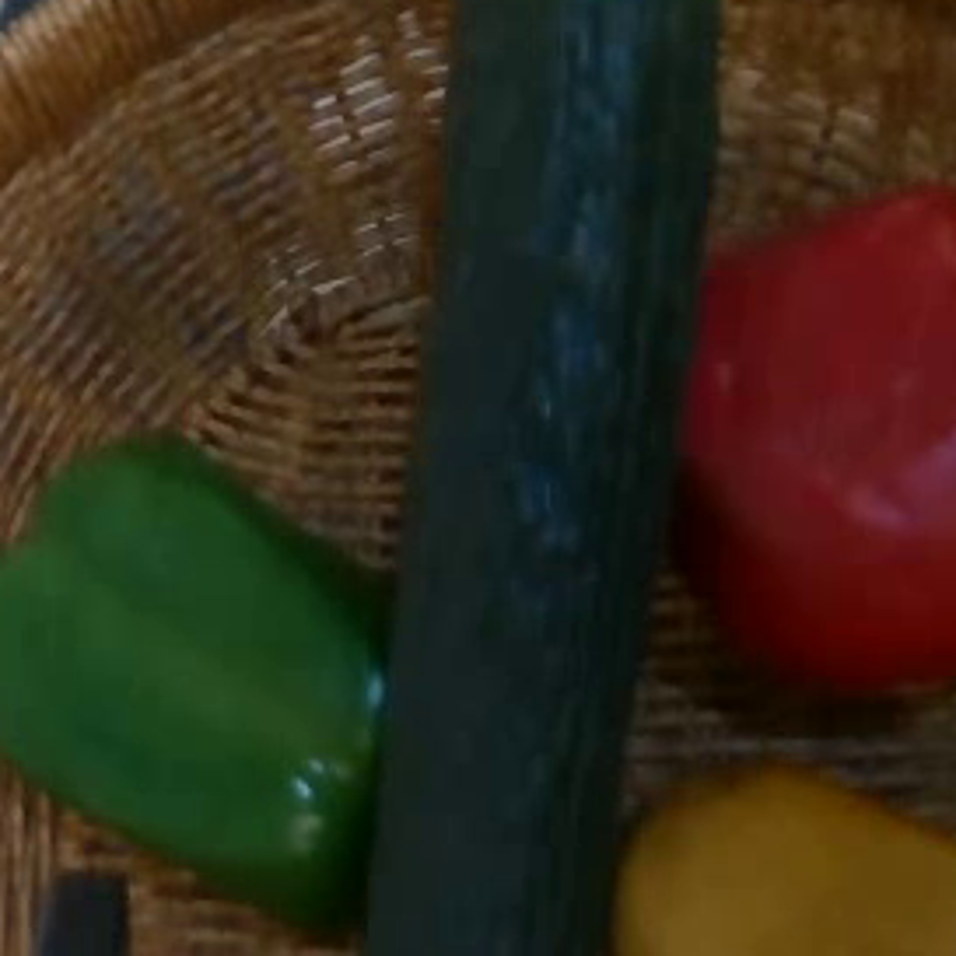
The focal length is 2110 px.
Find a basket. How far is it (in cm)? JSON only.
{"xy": [162, 215], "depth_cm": 40.1}
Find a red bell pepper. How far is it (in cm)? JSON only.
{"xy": [901, 492], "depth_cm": 30.3}
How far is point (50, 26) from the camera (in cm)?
37.0
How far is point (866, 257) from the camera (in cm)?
31.3
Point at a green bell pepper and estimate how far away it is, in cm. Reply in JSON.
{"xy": [169, 653], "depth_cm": 34.0}
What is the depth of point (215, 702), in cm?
33.6
